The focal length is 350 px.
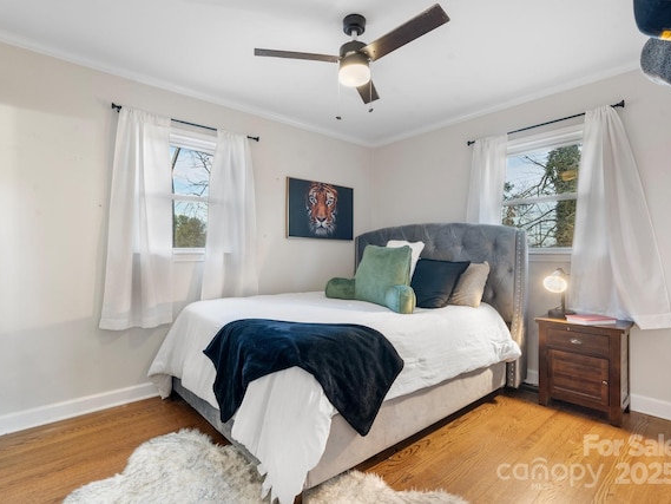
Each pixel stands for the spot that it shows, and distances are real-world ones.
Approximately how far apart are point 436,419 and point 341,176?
273 centimetres

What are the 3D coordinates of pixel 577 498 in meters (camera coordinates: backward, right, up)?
(-1.61, 1.09, -1.11)

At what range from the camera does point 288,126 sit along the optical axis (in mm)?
3564

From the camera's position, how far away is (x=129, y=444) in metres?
2.01

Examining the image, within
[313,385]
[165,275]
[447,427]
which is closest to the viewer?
[313,385]

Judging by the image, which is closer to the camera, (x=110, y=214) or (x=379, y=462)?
(x=379, y=462)

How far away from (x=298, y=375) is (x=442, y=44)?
86.7 inches

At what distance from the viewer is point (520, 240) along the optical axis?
2821 millimetres

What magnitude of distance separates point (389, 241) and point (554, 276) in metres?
1.43

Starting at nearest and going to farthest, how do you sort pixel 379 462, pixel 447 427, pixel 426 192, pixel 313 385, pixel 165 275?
pixel 313 385 → pixel 379 462 → pixel 447 427 → pixel 165 275 → pixel 426 192

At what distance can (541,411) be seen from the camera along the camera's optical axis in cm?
249

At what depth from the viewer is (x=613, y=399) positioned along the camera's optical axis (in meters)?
2.28

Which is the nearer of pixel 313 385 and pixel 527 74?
pixel 313 385

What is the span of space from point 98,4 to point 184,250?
1679 mm

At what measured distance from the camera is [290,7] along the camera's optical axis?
191cm

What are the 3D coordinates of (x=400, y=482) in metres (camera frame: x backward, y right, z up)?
(-1.69, 0.31, -1.10)

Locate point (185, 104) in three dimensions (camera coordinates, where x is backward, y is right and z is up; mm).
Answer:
(-2908, -1256, 1233)

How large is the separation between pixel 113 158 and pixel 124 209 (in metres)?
0.38

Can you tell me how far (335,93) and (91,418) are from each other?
3.04 m

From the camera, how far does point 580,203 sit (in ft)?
8.76

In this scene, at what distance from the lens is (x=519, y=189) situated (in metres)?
3.19

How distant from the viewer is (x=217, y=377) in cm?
180

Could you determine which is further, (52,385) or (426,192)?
(426,192)
